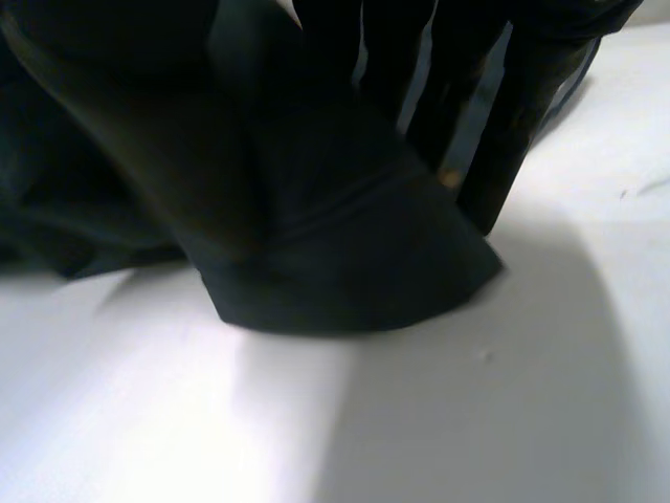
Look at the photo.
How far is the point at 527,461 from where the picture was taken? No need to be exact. 0.10 m
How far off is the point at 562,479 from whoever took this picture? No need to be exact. 0.09 m
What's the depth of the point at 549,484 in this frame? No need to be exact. 0.09 m
